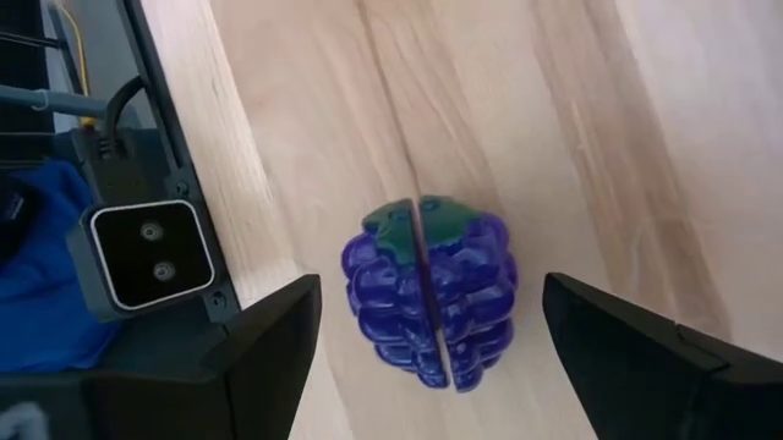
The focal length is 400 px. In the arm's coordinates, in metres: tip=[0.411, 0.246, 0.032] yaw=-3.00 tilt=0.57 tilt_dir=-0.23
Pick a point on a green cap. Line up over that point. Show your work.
Green cap: pixel (450, 220)
Spot straight below the gripper: (430, 289)
Error right in the picture ≈ 0.005 m
Error up in the picture ≈ 0.020 m
Picture right, in the arm's axes = (cos(yaw), sin(yaw)) = (cos(-3.00), sin(-3.00)) = (-0.990, -0.141)
Picture up, in the arm's axes = (-sin(yaw), cos(yaw)) = (0.141, -0.990)
Move = error right × picture right + error up × picture up = 0.005 × (-0.990, -0.141) + 0.020 × (0.141, -0.990) = (-0.002, -0.021) m
Target = tip + move = (0.411, 0.246) + (-0.002, -0.021) = (0.409, 0.225) m
Length of the move = √((-0.002)² + (-0.021)²) = 0.021 m
Lined up before the move (within 0.02 m)? 0.021 ≥ 0.02, so no
